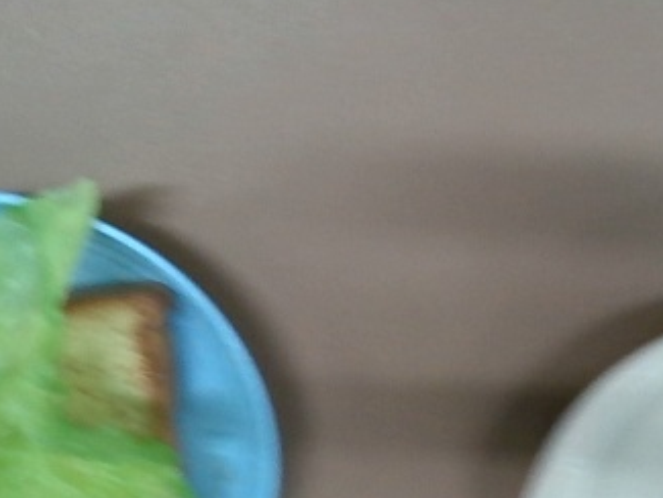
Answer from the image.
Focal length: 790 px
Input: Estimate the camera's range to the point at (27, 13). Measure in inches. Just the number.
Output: 11.5
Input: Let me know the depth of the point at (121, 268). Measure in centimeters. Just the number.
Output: 29.3
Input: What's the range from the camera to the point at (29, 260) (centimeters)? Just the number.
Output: 27.5
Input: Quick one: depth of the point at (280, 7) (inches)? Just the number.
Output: 11.0
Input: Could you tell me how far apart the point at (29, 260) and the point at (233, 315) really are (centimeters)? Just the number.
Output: 7.5
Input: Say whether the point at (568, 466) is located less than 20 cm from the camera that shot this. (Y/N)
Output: N
